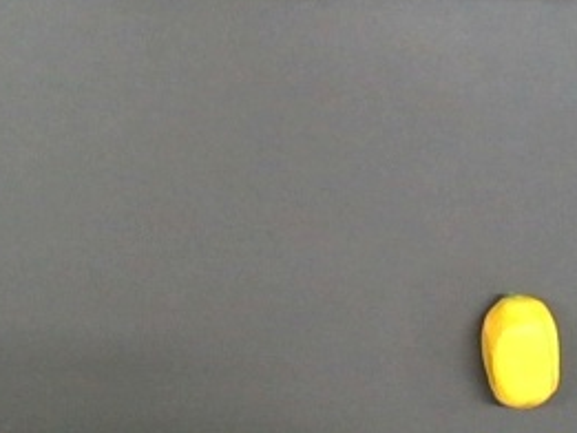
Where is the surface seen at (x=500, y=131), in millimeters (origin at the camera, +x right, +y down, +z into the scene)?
(149, -60, 596)

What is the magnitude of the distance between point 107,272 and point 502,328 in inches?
11.19

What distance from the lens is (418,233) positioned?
0.608m

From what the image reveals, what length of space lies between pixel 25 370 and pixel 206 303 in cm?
14.6

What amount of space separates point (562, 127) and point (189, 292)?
0.291m

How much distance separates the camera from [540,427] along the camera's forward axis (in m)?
0.622

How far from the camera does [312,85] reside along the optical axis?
598 millimetres

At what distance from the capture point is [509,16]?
1.921 ft

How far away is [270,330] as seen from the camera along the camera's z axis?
2.044 ft

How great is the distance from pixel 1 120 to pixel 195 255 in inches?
6.66

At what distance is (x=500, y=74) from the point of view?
59.1cm

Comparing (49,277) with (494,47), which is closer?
(494,47)

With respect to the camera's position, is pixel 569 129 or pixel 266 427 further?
pixel 266 427

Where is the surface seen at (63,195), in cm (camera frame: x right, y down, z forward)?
(-16.2, -1.5, 61.8)

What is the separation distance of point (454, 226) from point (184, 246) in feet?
0.636

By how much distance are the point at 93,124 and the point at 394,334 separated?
10.38 inches

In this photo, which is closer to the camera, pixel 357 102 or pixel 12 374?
pixel 357 102

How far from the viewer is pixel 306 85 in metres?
0.599

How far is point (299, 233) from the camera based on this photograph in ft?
2.010

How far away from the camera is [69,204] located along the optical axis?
0.619 metres

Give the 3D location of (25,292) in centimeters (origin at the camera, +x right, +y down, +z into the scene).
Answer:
(-19.3, 5.6, 62.9)
